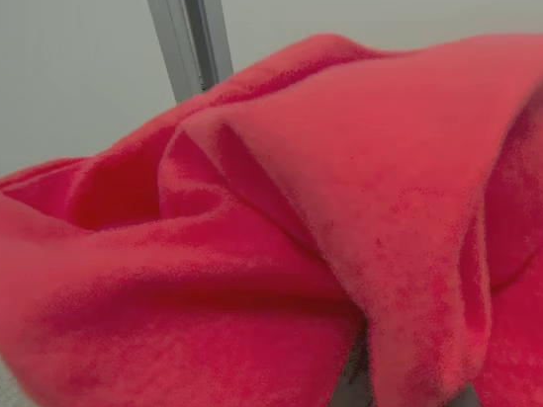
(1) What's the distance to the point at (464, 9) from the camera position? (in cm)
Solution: roughly 65.9cm
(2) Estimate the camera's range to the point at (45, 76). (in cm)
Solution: roughly 54.5cm
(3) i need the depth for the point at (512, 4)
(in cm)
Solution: roughly 67.5cm
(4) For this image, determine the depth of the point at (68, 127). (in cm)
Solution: roughly 57.7cm
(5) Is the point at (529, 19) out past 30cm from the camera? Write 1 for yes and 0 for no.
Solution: 1
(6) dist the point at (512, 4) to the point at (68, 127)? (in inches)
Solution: roughly 23.5in
